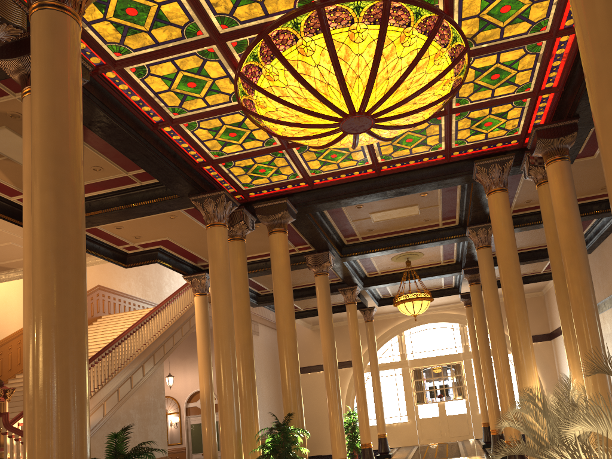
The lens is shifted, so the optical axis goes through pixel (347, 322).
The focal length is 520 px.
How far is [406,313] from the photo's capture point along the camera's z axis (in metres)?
14.9

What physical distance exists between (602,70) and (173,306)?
577 inches

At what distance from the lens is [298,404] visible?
353 inches

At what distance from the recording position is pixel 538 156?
28.2ft

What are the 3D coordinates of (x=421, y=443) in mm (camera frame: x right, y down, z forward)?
(3520, 5647, 24115)

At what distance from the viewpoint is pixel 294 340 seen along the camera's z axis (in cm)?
919

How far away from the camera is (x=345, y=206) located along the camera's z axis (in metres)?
10.1

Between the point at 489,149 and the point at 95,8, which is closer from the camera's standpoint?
the point at 95,8

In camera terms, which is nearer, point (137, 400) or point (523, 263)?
point (137, 400)

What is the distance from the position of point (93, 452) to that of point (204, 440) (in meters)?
2.45

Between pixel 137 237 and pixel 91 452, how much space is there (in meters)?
4.87

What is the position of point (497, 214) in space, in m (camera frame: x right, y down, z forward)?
(2.51, -1.80, 8.74)

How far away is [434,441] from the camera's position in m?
24.0

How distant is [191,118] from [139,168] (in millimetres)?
1760

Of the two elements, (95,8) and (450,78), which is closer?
(95,8)

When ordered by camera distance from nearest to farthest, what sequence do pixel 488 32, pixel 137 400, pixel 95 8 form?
pixel 95 8 → pixel 488 32 → pixel 137 400

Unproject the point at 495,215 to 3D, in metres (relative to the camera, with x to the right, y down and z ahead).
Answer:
(2.48, -1.80, 8.75)

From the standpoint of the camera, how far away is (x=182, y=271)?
43.3 feet

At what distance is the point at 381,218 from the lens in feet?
38.8

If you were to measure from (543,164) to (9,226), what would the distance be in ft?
32.8

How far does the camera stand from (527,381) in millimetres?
8258

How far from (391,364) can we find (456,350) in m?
3.12

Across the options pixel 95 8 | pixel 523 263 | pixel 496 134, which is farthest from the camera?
pixel 523 263
